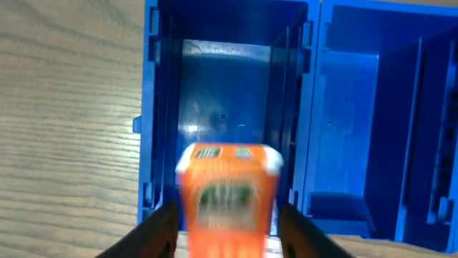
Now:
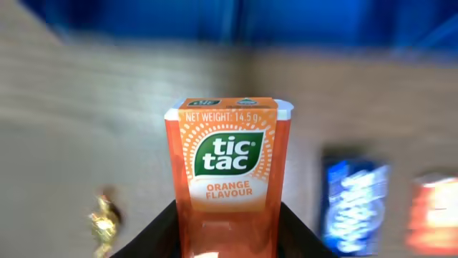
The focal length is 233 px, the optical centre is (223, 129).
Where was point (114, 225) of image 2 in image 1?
out of view
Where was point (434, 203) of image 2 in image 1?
out of view
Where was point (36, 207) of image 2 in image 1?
out of view
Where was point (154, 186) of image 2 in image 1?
out of view
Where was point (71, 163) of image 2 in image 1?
out of view
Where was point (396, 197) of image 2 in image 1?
out of view
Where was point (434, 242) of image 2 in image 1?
out of view
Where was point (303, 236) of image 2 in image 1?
on the gripper
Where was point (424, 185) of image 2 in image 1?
out of view
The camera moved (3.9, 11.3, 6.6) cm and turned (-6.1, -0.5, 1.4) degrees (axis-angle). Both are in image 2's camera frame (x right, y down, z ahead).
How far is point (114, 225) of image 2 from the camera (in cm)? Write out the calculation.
Same point in image 1: out of view, so can't triangulate
Depth by eye ≈ 18.5 cm
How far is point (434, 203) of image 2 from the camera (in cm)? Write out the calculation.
Same point in image 1: out of view, so can't triangulate
Depth by eye ≈ 19.2 cm
